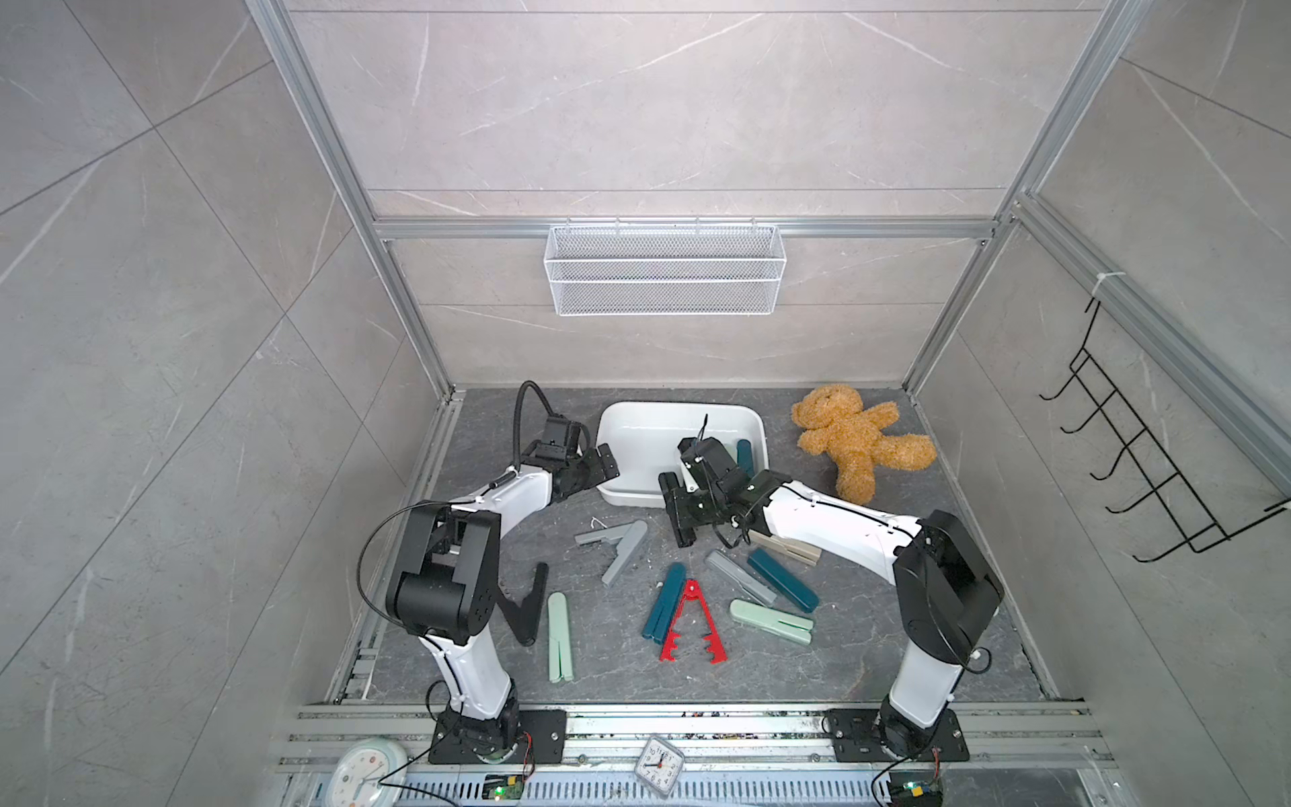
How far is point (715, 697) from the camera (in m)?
0.79
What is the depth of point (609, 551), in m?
0.95
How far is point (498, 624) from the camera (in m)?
0.86
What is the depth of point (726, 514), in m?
0.67
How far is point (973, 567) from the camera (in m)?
0.50
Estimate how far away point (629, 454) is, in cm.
114.3
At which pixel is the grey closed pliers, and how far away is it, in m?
(751, 584), 0.874 m
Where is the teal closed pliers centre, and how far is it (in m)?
(659, 624), 0.842 m
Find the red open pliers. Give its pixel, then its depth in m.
(692, 590), 0.876 m
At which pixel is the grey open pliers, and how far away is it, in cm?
(627, 537), 94.8 cm
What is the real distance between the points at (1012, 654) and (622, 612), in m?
0.67
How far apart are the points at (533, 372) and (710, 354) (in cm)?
44.8
